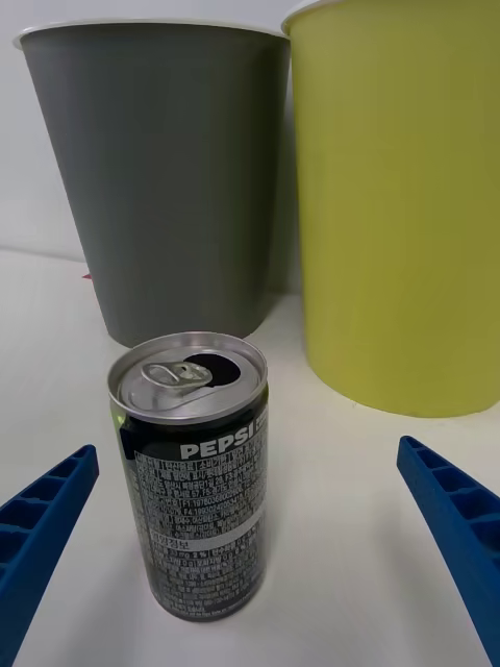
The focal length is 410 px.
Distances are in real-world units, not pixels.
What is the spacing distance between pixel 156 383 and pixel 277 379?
0.641 ft

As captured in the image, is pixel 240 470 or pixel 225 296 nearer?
pixel 240 470

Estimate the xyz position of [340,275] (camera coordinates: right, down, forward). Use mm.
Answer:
(59, -38, 255)

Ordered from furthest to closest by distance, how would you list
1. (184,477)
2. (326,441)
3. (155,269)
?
1. (155,269)
2. (326,441)
3. (184,477)

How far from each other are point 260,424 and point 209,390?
0.020 m

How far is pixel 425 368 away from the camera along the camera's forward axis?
25.4cm

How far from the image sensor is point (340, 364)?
0.287 meters

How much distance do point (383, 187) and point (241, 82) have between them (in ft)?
0.397

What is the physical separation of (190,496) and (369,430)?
168 millimetres

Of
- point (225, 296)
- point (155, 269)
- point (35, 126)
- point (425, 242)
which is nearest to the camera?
point (425, 242)

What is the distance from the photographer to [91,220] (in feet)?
1.010

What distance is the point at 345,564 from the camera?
0.600 feet

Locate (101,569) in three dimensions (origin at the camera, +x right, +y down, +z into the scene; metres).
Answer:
(-0.065, 0.104, 0.181)

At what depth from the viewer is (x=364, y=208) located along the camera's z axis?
223 millimetres

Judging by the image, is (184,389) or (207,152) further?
(207,152)

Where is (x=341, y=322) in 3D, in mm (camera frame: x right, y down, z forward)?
(63, -9, 271)

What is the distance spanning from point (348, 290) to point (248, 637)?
18.6cm

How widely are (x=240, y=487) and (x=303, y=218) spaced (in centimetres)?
19.7

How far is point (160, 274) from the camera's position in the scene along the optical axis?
0.315 m

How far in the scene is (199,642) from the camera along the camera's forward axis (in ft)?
0.509

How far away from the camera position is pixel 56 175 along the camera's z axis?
54.6 centimetres

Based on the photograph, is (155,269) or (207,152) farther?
(155,269)

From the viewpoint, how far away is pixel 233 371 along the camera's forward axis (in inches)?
5.40
